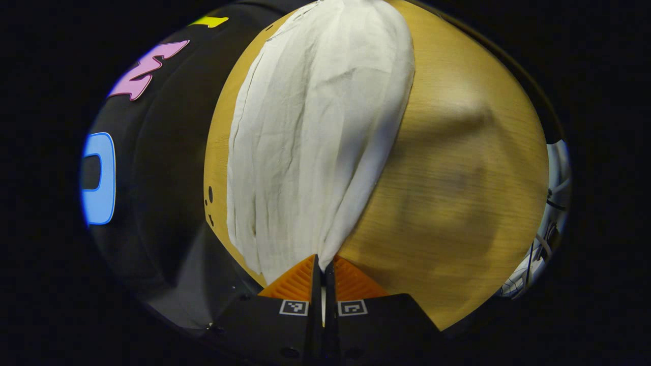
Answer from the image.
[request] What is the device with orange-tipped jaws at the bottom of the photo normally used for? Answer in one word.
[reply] Gripping
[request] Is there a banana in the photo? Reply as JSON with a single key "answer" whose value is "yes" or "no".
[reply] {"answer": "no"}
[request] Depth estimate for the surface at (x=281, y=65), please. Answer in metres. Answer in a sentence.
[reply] The distance between the lens and the surface at (x=281, y=65) is 0.158 meters.
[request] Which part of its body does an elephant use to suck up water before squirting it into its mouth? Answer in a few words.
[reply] Its trunk
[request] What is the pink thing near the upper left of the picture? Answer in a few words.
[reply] A pink letter shape
